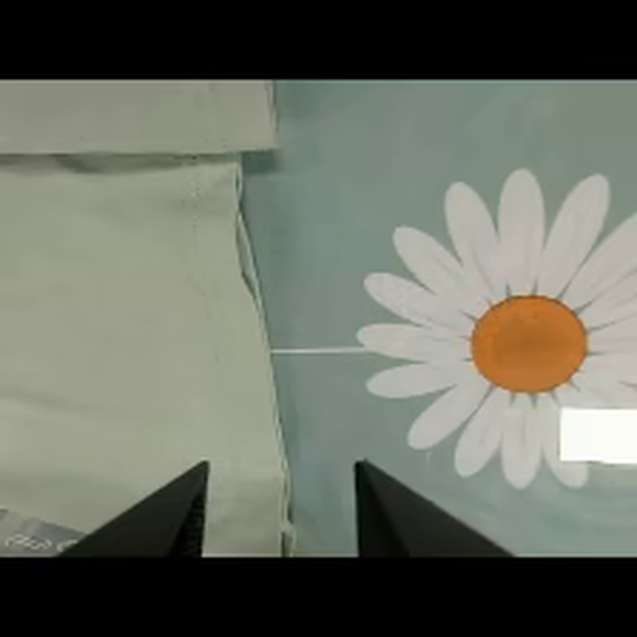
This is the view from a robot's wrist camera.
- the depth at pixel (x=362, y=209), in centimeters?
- 23.8 cm.
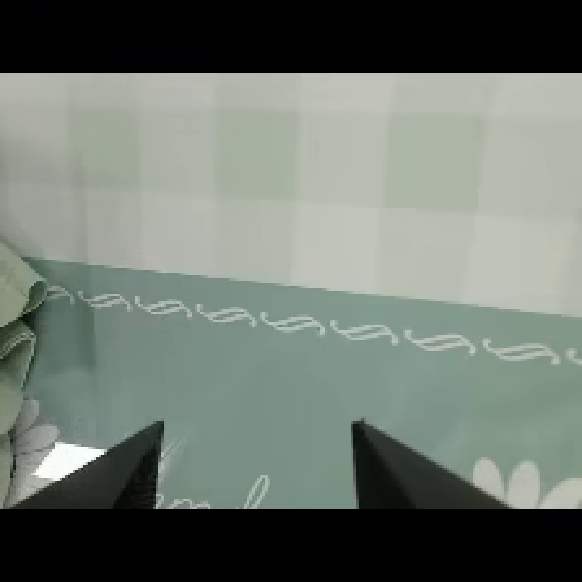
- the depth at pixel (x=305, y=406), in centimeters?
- 32.1 cm.
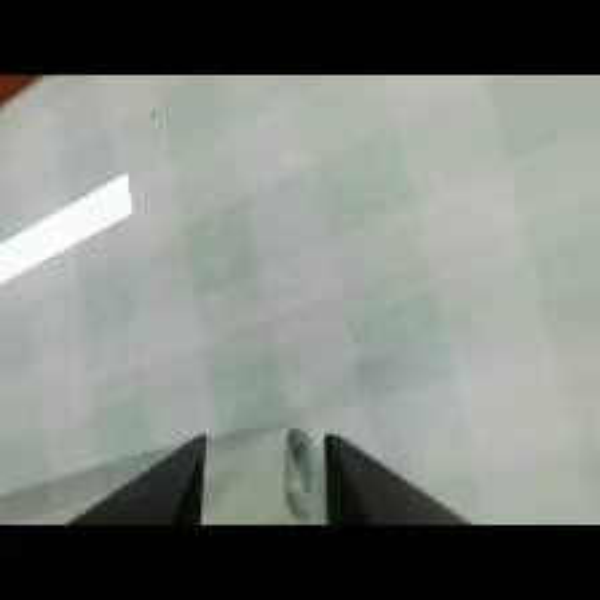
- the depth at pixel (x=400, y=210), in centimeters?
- 27.3 cm.
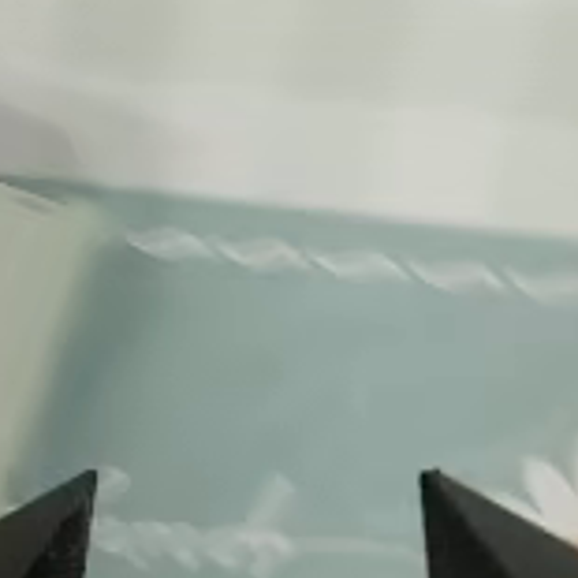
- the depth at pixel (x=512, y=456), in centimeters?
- 33.1 cm.
